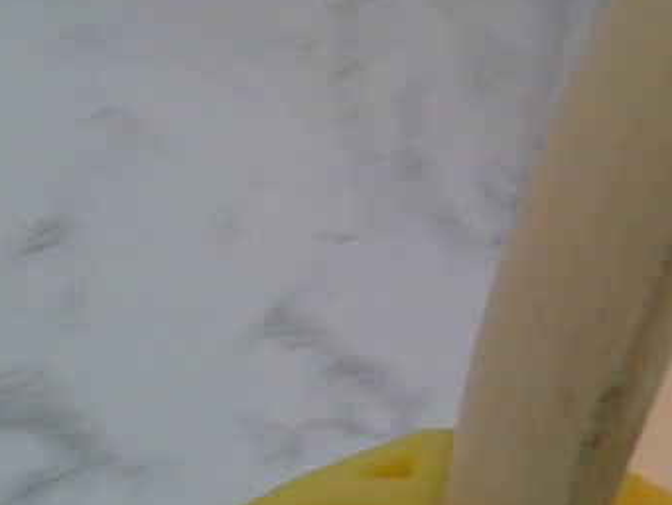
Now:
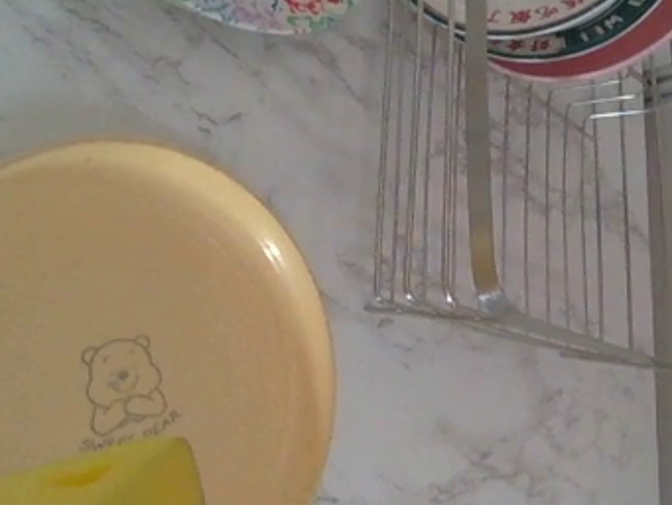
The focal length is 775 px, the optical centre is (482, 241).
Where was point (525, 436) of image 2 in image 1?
hidden
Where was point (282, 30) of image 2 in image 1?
out of view
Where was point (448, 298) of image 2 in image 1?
hidden
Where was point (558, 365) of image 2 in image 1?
out of view
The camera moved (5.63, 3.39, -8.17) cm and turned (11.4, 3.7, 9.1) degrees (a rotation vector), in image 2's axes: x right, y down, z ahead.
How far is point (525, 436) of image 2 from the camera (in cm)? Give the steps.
Match in image 1: hidden, so can't triangulate
Depth ~ 57.1 cm
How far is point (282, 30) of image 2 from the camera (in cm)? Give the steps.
Match in image 1: out of view, so can't triangulate
Depth ~ 39.4 cm
